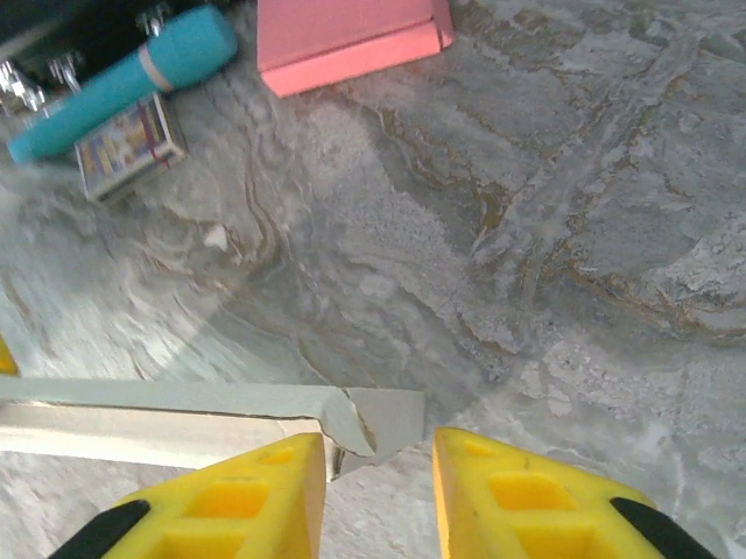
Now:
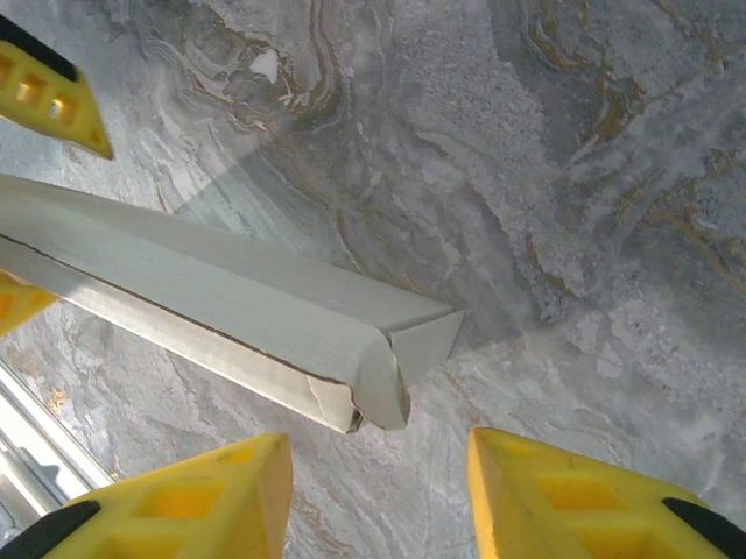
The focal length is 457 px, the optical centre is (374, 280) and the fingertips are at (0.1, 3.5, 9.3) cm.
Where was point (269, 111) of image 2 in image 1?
[225, 272]
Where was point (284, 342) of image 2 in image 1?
[262, 405]
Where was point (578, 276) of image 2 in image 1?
[508, 336]
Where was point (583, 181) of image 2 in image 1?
[486, 261]
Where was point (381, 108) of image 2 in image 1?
[316, 248]
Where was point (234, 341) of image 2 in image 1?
[224, 415]
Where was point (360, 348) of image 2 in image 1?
[323, 398]
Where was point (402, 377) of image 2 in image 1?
[364, 419]
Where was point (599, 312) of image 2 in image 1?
[535, 361]
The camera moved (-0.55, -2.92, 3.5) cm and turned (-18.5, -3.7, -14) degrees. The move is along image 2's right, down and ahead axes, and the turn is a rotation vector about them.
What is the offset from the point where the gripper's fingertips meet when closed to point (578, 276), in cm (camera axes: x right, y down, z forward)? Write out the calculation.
Match in image 1: (508, 336)
Lens distortion: small
With the camera's turn undone = (508, 336) rotated by (18.5, 3.7, 14) degrees = (541, 224)
Disparity in y = 224 − 276 = -52 px
Pixels from centre = 224 − 280 = -56 px
Depth = (focal length × move down − pixels from centre × move ahead) ÷ disparity = (457 × (-2.92) − (-56) × 3.5) ÷ (-52) = (-1334.44 − (-196)) ÷ (-52) = -1138.44 ÷ (-52) = 21.9 cm
Right of the camera = (x − centre x) × depth ÷ focal length = (578 − 374) × 21.9 ÷ 457 = 9.8 cm
Down from the camera = (y − centre y) × depth ÷ focal length = (276 − 280) × 21.9 ÷ 457 = -0.2 cm
From the fingertips = (right, down, depth) − fingertips = (9.8, -0.2, 21.9) − (0.1, 3.5, 9.3) = (9.7, -3.7, 12.6) cm
Would the fingertips close on that exact spot? no
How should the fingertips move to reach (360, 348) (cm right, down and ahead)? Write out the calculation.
Match in image 1: (323, 398)
Lens distortion: small
With the camera's turn undone = (323, 398) rotated by (18.5, 3.7, 14) degrees = (345, 237)
Disparity in y = 237 − 348 = -111 px
Pixels from centre = 237 − 280 = -43 px
Depth = (focal length × move down − pixels from centre × move ahead) ÷ disparity = (457 × (-2.92) − (-43) × 3.5) ÷ (-111) = (-1334.44 − (-150.5)) ÷ (-111) = -1183.94 ÷ (-111) = 10.7 cm
Right of the camera = (x − centre x) × depth ÷ focal length = (360 − 374) × 10.7 ÷ 457 = -0.3 cm
Down from the camera = (y − centre y) × depth ÷ focal length = (348 − 280) × 10.7 ÷ 457 = 1.6 cm
From the fingertips = (right, down, depth) − fingertips = (-0.3, 1.6, 10.7) − (0.1, 3.5, 9.3) = (-0.4, -1.9, 1.4) cm
Would the fingertips close on that exact spot? no
